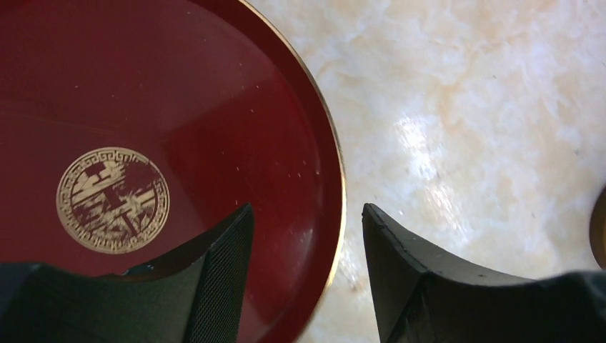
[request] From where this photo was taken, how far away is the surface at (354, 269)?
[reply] 232 mm
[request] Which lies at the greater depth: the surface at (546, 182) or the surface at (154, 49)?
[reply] the surface at (546, 182)
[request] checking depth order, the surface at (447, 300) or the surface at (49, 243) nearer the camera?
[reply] the surface at (447, 300)
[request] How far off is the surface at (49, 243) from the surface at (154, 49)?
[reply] 144 mm
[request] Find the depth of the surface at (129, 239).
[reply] 205 mm
